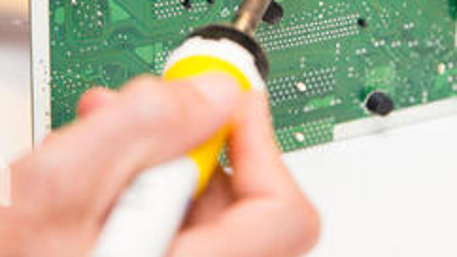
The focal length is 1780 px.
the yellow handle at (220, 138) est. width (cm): 3.2
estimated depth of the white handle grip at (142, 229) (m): 0.603
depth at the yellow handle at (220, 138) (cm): 66.2
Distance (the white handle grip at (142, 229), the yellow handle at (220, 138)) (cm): 6.9
